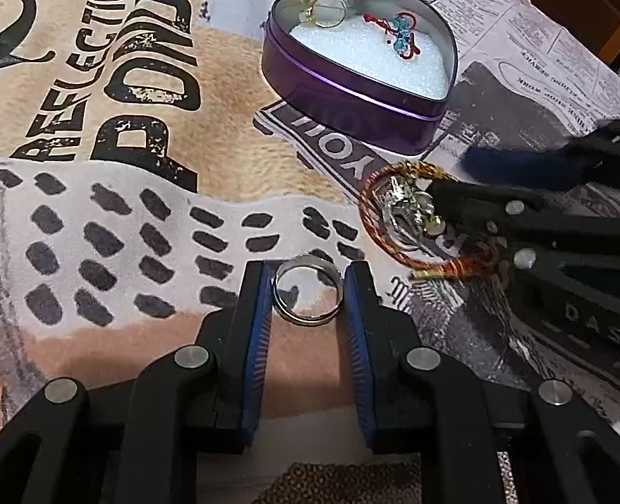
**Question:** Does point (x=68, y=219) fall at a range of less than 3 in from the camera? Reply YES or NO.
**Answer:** NO

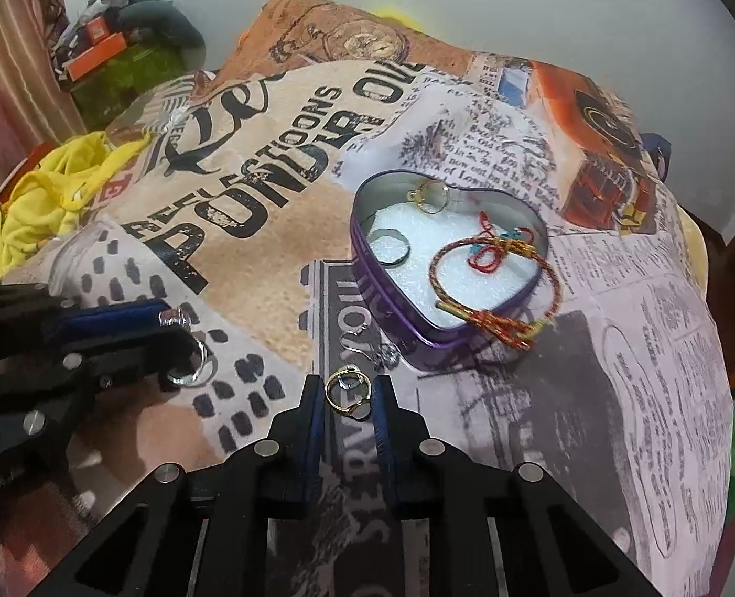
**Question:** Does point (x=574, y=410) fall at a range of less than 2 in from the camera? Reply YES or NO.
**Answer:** NO

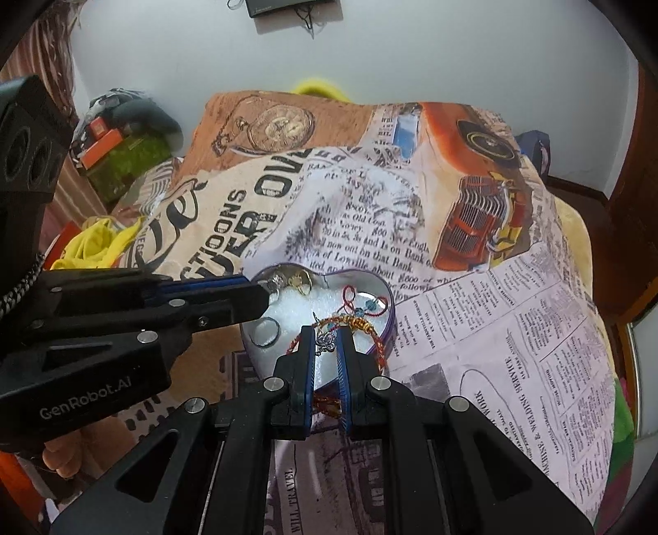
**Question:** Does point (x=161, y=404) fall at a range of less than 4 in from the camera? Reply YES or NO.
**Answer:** NO

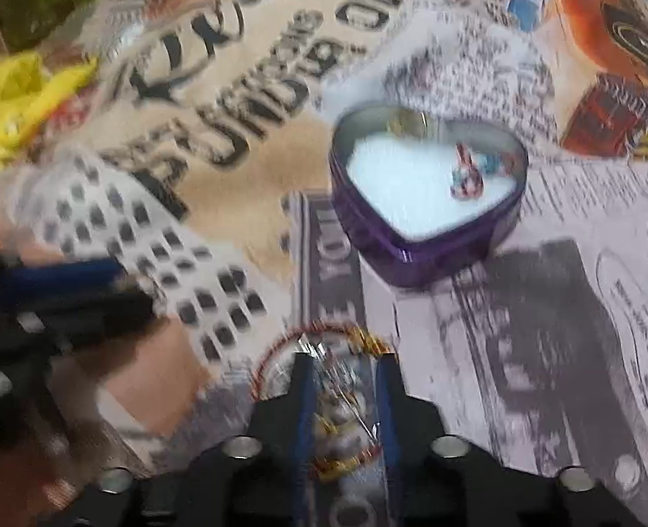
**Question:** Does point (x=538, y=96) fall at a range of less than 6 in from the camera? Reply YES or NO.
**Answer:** NO

